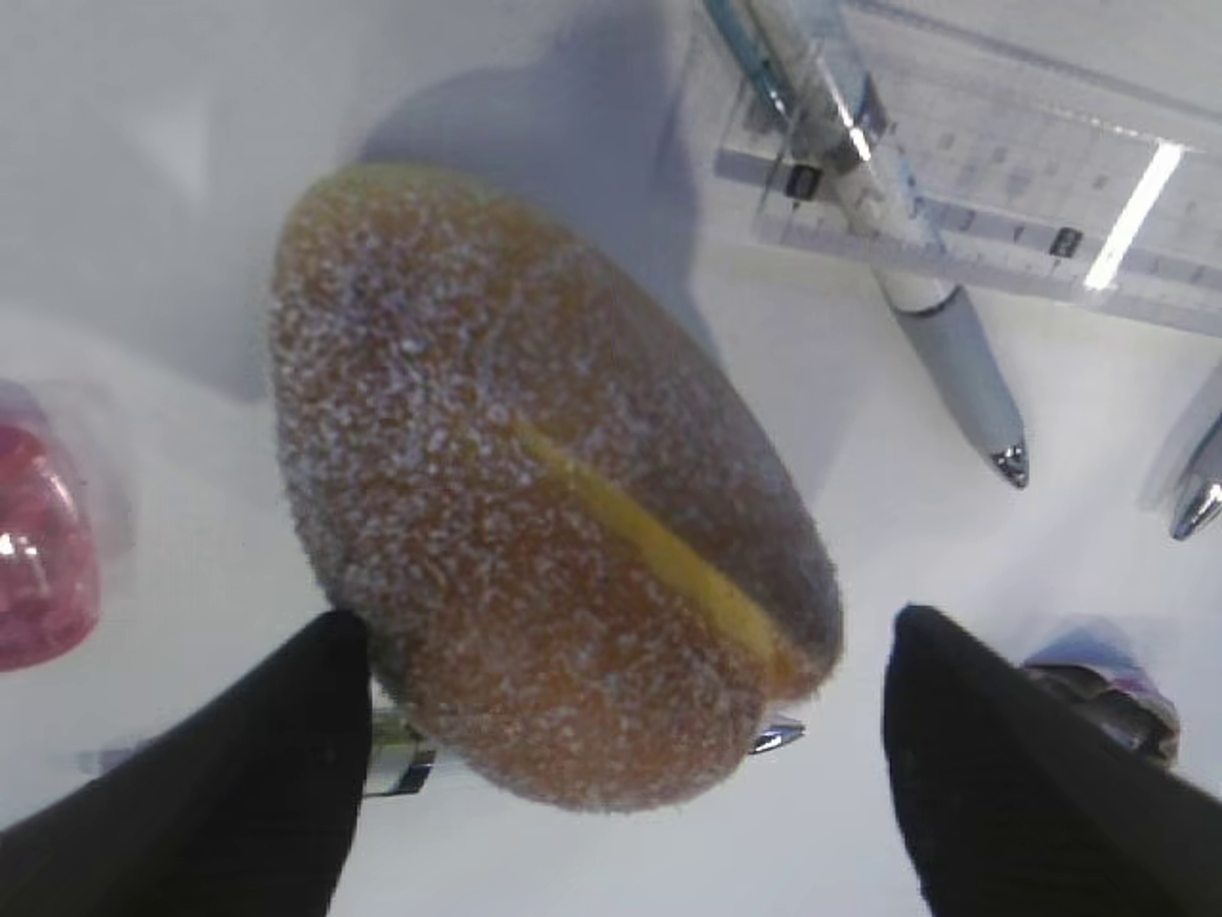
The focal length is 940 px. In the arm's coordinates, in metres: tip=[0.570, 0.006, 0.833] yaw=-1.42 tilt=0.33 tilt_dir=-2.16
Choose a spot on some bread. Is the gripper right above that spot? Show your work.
Bread: at (545, 556)
Spot straight below the gripper: (630, 675)
Error right in the image ≈ -0.011 m
Error up in the image ≈ 0.024 m
Image right, in the arm's axes = (cos(yaw), sin(yaw)) = (cos(-1.42), sin(-1.42)) = (0.150, -0.989)
Image up, in the arm's axes = (-sin(yaw), cos(yaw)) = (0.989, 0.150)
Move = error right × image right + error up × image up = -0.011 × (0.150, -0.989) + 0.024 × (0.989, 0.150) = (0.022, 0.014) m
Target = tip + move = (0.570, 0.006) + (0.022, 0.014) = (0.592, 0.020) m
Distance to move = √(0.022² + 0.014²) = 0.026 m
Lined up (within 0.02 m)? 0.026 ≥ 0.02, so no
